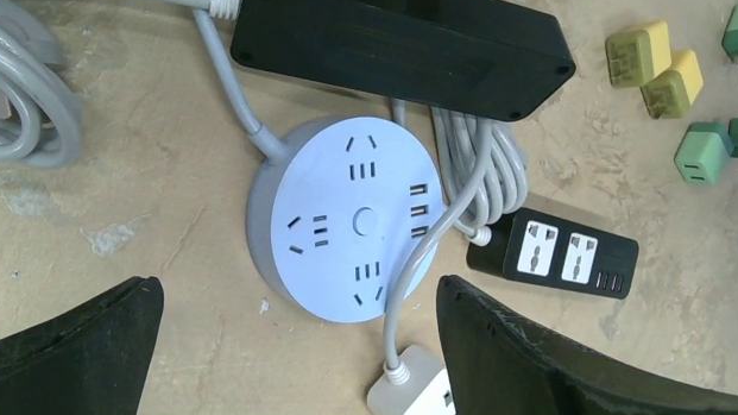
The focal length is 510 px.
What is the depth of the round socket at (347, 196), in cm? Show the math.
Real size ≈ 10.5 cm
Endpoints: (287, 300), (392, 121)
Apparent size = sqrt((392 - 287)^2 + (300 - 121)^2) = 208 px
Distance = focal length * real size / apparent size = 510 * 10.5 / 208 = 25.7 cm
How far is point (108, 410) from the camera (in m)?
0.111
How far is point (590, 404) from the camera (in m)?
0.066
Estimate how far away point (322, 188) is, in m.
0.249
